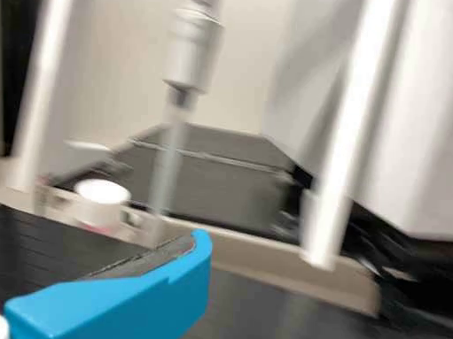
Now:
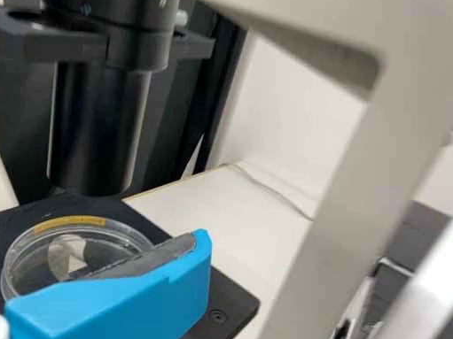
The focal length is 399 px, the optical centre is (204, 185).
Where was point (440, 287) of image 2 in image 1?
[41, 68]
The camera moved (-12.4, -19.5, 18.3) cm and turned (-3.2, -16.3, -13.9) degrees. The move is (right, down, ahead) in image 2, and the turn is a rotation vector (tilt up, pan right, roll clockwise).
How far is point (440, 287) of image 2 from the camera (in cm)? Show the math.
In image 1: (41, 68)
Lens distortion: small
Without the rotation = (41, 68) rotated by (3.2, 16.3, 13.9) degrees = (193, 30)
Disparity in y = 30 - 287 = -257 px
Pixels from centre = 30 - 185 = -155 px
Depth = (focal length * move down - pixels from centre * move ahead) / disparity = (399 * (-19.5) - (-155) * 18.3) / (-257) = (-7780.5 - (-2836.5)) / (-257) = -4944 / (-257) = 19.2 cm
